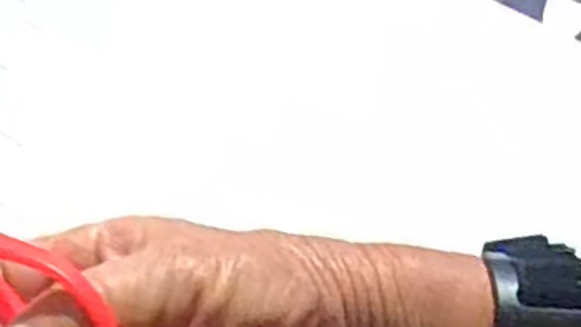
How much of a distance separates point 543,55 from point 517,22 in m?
0.020

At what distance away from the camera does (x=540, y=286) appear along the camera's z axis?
289 mm

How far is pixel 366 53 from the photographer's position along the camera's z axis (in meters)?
0.484

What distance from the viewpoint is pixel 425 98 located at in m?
0.483

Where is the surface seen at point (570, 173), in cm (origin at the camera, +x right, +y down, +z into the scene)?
(13.8, 0.5, 47.5)

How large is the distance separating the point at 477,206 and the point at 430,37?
9.9 centimetres

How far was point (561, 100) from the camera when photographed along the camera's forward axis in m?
0.455

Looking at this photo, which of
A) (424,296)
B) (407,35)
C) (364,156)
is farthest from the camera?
(364,156)

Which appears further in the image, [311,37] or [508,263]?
[311,37]

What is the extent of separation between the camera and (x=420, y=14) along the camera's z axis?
1.519 ft

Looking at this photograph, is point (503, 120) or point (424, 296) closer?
point (424, 296)

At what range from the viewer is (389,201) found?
519 mm

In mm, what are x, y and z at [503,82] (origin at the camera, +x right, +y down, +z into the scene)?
(102, -39, 461)

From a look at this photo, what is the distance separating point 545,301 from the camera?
0.936ft

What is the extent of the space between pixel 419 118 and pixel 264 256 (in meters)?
0.234

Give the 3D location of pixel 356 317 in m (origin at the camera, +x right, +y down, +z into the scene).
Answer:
(0.019, 0.046, 0.280)

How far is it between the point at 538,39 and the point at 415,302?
0.668 ft

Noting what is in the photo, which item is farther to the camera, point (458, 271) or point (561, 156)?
point (561, 156)

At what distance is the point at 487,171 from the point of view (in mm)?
495

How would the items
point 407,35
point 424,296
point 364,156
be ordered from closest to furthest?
point 424,296 → point 407,35 → point 364,156

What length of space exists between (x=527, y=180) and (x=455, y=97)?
2.26 inches

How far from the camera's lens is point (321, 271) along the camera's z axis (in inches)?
11.07

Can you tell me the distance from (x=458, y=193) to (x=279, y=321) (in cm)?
25.6
